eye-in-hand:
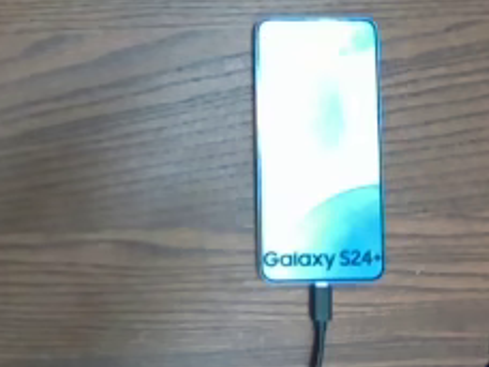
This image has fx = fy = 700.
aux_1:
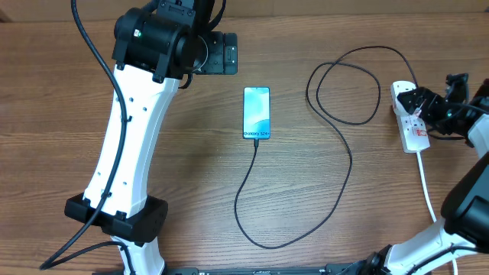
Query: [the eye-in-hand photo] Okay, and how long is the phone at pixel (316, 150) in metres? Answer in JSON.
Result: {"value_m": 0.156}
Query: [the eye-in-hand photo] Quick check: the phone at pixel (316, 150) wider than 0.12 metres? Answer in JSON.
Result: {"value": false}
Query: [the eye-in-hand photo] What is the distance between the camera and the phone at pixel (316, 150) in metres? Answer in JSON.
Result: {"value_m": 0.415}
